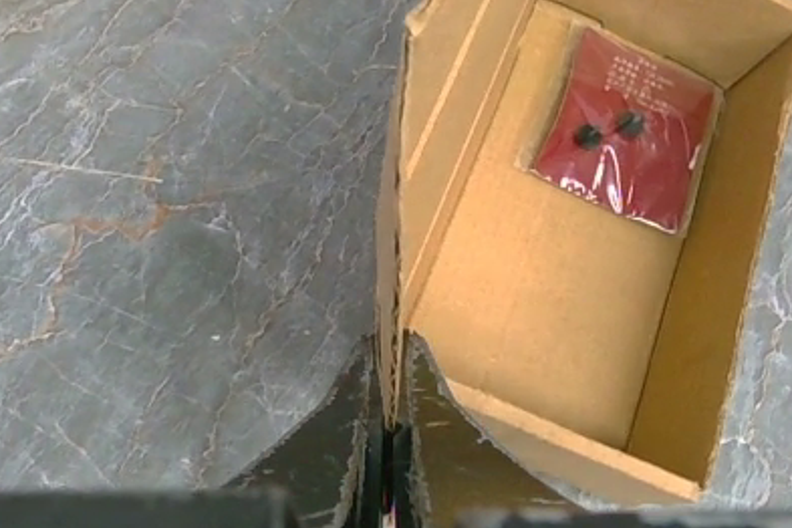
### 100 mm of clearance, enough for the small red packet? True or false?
True.

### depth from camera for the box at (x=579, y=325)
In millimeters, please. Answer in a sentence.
It's roughly 278 mm from the lens.

